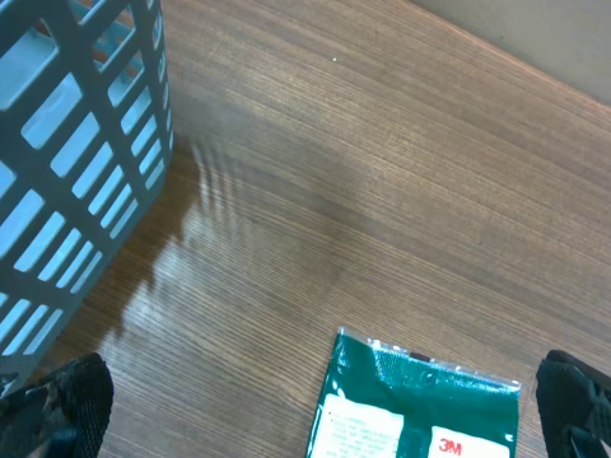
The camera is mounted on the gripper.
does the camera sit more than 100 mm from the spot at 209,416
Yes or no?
Yes.
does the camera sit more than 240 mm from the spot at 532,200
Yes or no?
Yes.
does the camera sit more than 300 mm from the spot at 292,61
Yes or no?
Yes.
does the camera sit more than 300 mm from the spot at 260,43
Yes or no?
Yes.
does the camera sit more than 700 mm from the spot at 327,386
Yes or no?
No.
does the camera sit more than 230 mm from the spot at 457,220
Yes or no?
Yes.
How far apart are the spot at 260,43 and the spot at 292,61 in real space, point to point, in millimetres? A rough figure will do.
Roughly 33 mm.
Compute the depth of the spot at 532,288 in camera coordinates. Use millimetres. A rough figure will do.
Roughly 319 mm.
